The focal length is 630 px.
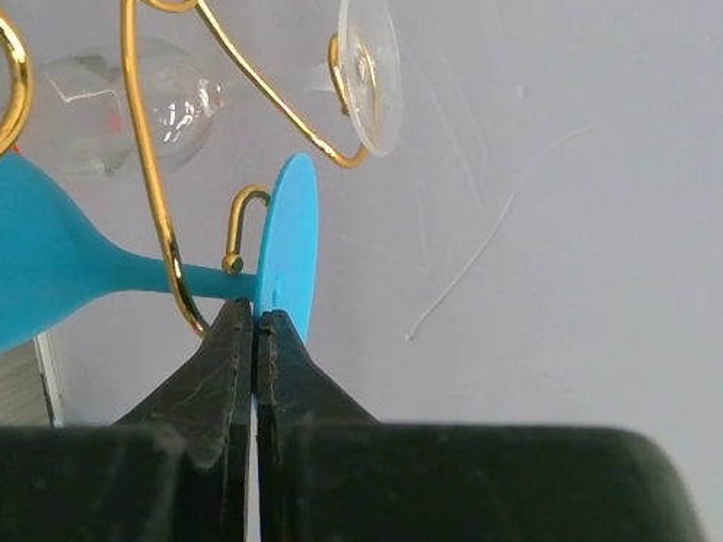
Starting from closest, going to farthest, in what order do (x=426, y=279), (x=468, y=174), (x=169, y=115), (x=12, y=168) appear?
(x=12, y=168) < (x=169, y=115) < (x=468, y=174) < (x=426, y=279)

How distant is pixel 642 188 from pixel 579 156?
0.115 ft

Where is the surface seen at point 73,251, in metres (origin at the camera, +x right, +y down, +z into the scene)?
(-0.080, -0.005, 0.165)

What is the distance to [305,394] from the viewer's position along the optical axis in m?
0.089

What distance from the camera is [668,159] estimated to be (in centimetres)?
34.6

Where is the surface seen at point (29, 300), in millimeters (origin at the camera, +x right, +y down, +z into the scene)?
(-90, 8, 161)

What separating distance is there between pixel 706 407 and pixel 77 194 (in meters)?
0.443

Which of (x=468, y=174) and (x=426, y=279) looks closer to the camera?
(x=468, y=174)

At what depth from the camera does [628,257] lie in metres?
0.367

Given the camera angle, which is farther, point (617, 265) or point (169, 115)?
point (617, 265)

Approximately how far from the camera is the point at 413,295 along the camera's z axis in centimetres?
41.8

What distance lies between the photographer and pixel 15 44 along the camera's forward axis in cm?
10.4

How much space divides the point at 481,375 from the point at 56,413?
36.3 cm

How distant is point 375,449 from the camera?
0.113 ft

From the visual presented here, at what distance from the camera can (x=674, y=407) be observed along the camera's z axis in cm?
38.2

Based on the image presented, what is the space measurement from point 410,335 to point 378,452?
39.6 cm

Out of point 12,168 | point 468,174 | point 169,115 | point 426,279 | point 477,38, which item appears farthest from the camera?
point 426,279

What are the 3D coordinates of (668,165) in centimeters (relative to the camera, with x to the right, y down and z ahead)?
(15.5, -5.5, 34.7)

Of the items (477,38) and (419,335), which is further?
(419,335)

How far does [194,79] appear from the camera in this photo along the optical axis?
11.08 inches

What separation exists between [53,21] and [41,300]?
375mm

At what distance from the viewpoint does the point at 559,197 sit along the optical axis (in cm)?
37.1

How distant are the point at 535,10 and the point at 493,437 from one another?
35.5 cm
